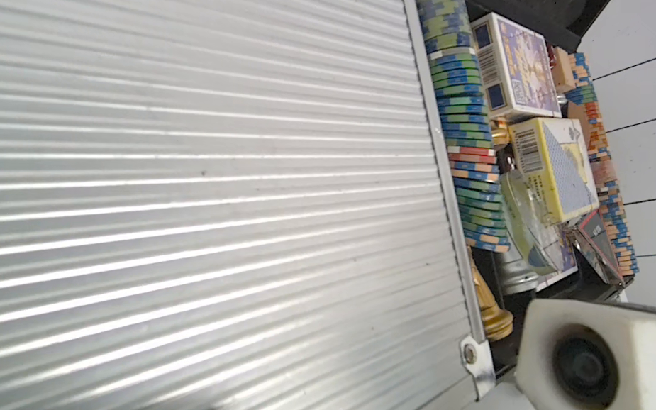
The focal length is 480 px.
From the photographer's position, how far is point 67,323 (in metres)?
0.080

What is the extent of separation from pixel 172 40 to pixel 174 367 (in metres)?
0.068

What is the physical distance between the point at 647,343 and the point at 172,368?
112mm

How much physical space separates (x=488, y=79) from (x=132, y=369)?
29.0 centimetres

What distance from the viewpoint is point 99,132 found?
90 millimetres

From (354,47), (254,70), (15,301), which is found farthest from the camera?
(354,47)

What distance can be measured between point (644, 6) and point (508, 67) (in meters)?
0.397

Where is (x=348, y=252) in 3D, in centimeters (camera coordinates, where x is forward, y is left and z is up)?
(13.4, -0.4, -1.2)

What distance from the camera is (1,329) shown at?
0.073m

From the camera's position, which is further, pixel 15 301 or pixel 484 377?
pixel 484 377

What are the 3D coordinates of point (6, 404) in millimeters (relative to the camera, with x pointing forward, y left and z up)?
(71, 53, -31)

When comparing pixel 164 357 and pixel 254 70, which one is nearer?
pixel 164 357

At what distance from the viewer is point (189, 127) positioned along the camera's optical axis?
0.344ft

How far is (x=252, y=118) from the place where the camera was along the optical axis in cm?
11.9

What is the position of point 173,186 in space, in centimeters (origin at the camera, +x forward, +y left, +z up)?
(9.9, 3.4, 0.4)

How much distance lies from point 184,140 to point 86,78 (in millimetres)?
24

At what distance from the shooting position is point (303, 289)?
12.0cm

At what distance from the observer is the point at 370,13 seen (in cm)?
16.6

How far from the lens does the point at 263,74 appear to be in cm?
12.5

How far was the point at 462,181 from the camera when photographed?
26.2 cm

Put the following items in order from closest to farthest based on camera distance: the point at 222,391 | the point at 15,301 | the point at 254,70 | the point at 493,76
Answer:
the point at 15,301 → the point at 222,391 → the point at 254,70 → the point at 493,76

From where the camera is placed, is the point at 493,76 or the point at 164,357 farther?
the point at 493,76

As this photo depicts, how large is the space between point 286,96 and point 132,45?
0.146ft
